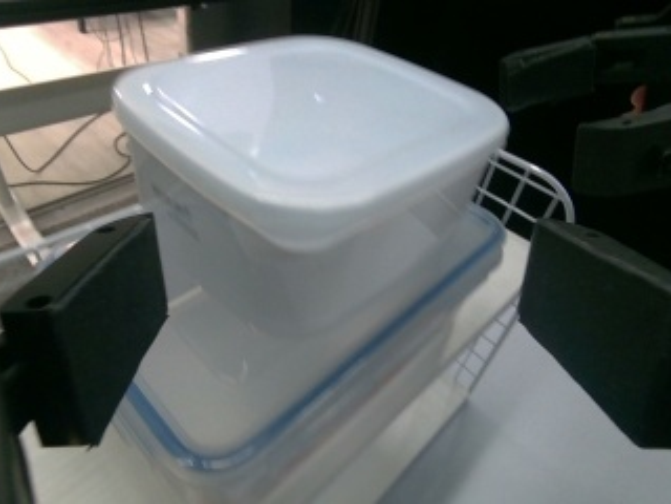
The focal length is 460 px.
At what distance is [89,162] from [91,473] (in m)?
1.684

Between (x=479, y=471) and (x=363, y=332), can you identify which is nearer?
(x=363, y=332)

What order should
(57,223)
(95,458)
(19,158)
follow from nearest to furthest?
(95,458) < (57,223) < (19,158)

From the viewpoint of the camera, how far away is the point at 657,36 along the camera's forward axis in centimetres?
19.1

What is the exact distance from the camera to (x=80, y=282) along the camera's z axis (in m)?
0.071

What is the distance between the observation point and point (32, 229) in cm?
139.3

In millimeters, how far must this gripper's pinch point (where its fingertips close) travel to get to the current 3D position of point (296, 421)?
65

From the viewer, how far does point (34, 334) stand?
0.064 meters

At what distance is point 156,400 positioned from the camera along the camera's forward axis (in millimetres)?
141

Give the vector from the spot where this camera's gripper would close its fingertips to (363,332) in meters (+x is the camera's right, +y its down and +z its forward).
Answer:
(0.006, 0.029, 0.063)

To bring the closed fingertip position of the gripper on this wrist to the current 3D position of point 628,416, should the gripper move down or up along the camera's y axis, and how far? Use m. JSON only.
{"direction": "down", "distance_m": 0.026}

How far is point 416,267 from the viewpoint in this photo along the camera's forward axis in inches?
8.17

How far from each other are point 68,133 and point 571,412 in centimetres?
208.7

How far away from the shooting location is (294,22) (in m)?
1.605

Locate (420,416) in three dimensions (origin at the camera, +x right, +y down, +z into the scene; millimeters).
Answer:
(79, 154, 430)

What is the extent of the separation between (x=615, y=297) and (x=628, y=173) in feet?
0.266

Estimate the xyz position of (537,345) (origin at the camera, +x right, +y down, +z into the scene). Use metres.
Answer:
(0.234, 0.108, 0.539)

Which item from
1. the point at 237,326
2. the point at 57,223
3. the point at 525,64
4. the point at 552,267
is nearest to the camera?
the point at 552,267

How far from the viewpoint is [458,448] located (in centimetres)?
42.9

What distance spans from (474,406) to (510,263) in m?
0.207

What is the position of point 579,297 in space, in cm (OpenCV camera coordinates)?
(4.6, 0.9, 8.9)

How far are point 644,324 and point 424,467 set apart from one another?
0.383 meters

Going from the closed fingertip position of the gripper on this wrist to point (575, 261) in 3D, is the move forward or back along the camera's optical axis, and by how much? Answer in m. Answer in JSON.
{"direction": "back", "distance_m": 0.023}

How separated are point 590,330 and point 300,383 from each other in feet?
0.309

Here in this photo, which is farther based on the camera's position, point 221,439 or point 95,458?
point 95,458

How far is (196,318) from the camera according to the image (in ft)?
0.547

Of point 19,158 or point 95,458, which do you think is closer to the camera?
point 95,458
